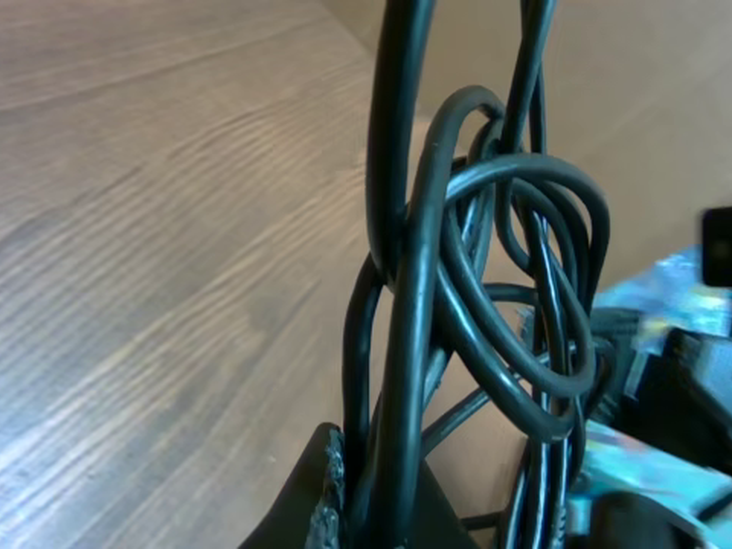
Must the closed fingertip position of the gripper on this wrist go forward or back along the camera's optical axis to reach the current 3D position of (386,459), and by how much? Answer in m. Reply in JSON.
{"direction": "back", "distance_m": 0.024}

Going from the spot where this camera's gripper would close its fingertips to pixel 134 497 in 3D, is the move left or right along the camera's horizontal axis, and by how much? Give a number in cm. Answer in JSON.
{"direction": "left", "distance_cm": 15.1}

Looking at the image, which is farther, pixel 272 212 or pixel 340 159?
pixel 340 159

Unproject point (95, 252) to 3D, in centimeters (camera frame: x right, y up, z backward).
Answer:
(-21.2, 1.7, -38.9)

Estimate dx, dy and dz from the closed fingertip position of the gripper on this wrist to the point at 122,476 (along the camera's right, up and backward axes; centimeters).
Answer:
(-16.0, -9.9, -23.0)

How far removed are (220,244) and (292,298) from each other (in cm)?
8.3

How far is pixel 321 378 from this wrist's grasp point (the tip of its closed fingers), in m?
0.362

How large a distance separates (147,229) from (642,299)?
79.7 centimetres

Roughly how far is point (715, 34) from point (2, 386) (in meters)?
0.823

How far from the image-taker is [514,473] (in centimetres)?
52.4

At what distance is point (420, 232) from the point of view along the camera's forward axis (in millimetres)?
78

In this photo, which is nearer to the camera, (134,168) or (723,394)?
(723,394)

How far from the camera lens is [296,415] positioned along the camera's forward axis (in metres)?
0.418

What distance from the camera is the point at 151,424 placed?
13.83 inches

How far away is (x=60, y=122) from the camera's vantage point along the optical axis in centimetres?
42.9

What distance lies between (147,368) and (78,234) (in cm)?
12.1

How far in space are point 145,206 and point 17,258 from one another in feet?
0.358

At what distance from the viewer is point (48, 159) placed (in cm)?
40.6

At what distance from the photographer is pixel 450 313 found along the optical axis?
83mm

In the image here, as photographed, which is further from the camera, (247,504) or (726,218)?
(247,504)

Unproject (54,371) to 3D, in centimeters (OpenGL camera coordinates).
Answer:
(-21.0, -6.5, -33.3)

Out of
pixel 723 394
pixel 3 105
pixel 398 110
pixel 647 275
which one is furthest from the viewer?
pixel 647 275

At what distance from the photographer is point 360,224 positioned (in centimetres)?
58.7

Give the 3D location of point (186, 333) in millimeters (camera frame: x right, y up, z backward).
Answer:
(-144, -47, -400)

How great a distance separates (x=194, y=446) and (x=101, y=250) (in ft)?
0.557

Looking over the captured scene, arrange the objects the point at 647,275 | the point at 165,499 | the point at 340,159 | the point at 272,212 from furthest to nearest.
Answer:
1. the point at 647,275
2. the point at 340,159
3. the point at 272,212
4. the point at 165,499

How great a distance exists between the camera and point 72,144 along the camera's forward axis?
0.425 metres
